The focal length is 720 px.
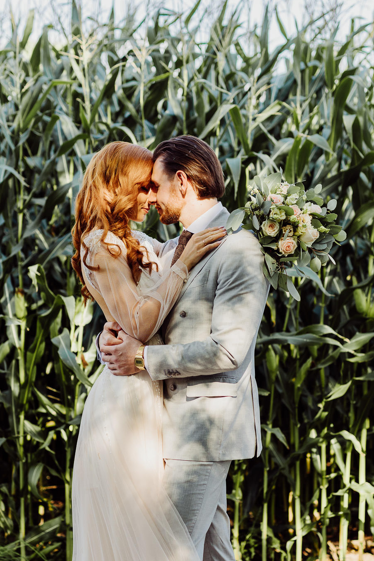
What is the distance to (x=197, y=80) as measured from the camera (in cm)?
383

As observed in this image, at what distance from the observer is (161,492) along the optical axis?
92.5 inches

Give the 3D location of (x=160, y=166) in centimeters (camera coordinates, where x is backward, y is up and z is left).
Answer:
(-249, 38, 9)

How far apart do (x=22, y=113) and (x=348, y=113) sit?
167cm

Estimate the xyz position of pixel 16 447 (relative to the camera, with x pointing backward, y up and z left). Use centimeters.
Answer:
(-375, -88, 90)

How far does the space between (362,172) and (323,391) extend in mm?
1143

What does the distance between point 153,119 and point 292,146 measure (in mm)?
980

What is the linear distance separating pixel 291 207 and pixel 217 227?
25 centimetres

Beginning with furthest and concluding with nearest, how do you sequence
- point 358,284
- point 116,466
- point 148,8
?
point 148,8 → point 358,284 → point 116,466

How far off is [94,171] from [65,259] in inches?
53.2

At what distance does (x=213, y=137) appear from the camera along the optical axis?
395 cm

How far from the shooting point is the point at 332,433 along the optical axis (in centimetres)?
356

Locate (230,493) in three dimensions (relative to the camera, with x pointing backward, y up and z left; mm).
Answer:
(-3706, -1116, -229)

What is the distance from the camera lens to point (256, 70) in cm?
386

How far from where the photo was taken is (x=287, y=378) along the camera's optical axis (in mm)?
3674

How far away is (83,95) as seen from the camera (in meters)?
4.12

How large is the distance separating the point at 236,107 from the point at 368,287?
1.14 metres

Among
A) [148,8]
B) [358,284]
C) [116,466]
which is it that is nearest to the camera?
[116,466]

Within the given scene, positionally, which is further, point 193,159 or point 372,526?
point 372,526

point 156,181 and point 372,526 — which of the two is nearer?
point 156,181

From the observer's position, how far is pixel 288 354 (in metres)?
3.76

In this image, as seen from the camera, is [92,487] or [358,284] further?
[358,284]

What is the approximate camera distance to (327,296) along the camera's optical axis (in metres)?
3.80
